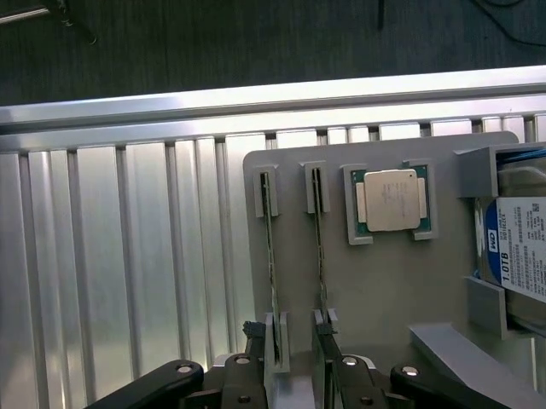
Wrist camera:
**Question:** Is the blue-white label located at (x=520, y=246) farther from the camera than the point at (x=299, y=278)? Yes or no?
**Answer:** No.

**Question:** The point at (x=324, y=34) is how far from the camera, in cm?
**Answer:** 109.4

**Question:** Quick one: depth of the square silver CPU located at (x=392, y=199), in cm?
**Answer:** 23.8

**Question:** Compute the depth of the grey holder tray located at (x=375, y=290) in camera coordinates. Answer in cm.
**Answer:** 25.3

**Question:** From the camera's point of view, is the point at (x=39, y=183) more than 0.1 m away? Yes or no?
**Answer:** Yes.

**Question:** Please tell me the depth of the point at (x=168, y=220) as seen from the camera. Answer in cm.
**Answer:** 26.4

